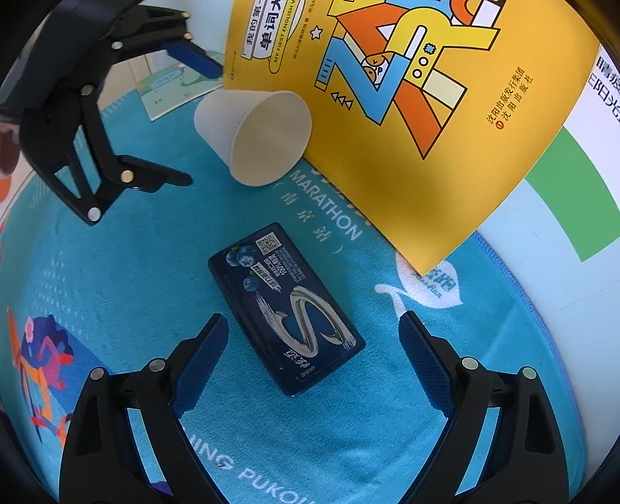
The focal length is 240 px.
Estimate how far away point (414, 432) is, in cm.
10.8
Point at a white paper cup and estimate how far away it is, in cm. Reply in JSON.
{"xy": [259, 132], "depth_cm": 14.0}
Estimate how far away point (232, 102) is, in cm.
13.6
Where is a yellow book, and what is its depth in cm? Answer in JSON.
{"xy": [436, 104], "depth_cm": 9.4}
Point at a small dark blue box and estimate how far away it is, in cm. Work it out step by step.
Pixel: (293, 322)
Edges: (245, 333), (320, 280)
Apparent size = sqrt((320 - 245)**2 + (333 - 280)**2) = 92 px
Actual size ~ 4.9 cm
Distance from the camera = focal length * actual size / apparent size = 240 * 4.9 / 92 = 12.8 cm
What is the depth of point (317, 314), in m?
0.12
